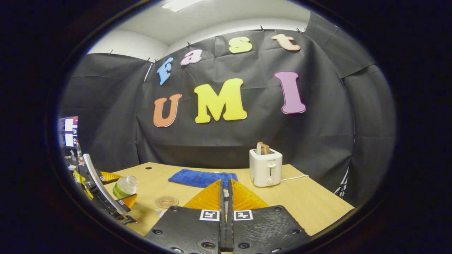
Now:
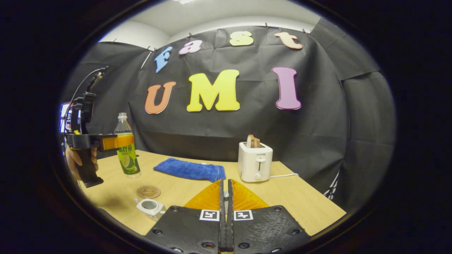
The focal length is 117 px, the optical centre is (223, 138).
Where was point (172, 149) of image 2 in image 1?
[184, 160]
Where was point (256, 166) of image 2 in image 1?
[268, 171]
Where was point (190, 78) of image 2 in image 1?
[195, 90]
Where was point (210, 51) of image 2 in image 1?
[212, 61]
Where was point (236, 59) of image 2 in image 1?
[238, 67]
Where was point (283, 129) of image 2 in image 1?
[290, 134]
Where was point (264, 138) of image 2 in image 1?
[273, 144]
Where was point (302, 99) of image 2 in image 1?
[306, 102]
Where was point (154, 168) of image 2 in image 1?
[169, 180]
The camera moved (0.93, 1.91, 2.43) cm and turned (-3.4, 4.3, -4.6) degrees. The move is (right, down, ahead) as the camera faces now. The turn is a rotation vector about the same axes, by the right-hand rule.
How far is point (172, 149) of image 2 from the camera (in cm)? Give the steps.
Same point in image 1: (184, 160)
Lens distortion: too large to triangulate
Depth ≈ 82.9 cm
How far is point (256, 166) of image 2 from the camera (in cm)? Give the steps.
Same point in image 1: (268, 171)
Lens distortion: too large to triangulate
Depth ≈ 42.4 cm
